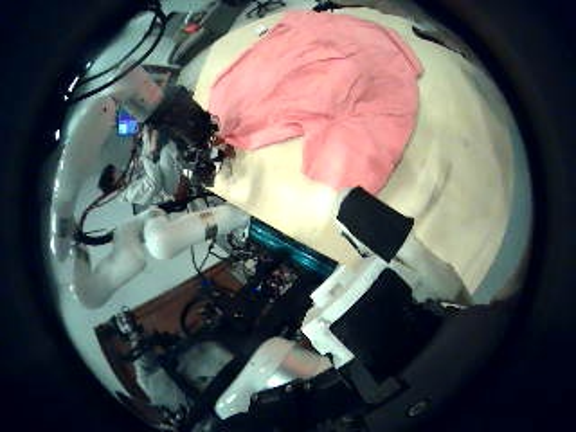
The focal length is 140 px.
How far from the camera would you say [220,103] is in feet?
1.199

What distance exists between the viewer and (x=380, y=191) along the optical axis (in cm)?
21.9

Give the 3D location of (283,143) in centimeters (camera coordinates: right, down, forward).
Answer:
(-0.1, -16.3, 29.7)

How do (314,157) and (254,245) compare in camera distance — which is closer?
(314,157)

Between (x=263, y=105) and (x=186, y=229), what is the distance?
0.382m

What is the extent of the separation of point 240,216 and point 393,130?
0.476m

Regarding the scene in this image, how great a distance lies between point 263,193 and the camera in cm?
36.4

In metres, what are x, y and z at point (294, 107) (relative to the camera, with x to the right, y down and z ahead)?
(0.023, -0.228, 0.245)

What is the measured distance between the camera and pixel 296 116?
248 mm

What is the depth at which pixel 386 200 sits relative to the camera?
8.51 inches

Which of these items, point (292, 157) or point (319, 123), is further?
point (292, 157)

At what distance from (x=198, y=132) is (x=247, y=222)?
32.7 centimetres

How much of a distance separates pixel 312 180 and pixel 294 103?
17.9 centimetres

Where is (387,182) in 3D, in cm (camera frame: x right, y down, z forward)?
(19.2, -5.5, 20.8)

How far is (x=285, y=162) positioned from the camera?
1.011ft

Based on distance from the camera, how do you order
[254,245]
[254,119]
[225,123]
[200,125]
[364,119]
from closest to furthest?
[364,119]
[200,125]
[254,119]
[225,123]
[254,245]

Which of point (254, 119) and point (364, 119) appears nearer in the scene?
point (364, 119)

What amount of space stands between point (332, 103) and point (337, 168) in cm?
13.0

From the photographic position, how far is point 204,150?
30.5 centimetres

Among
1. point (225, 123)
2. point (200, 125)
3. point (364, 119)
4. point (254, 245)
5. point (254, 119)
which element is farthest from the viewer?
point (254, 245)

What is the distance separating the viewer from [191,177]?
0.309 meters

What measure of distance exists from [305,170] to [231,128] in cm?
29.2

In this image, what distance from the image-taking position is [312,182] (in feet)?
0.942
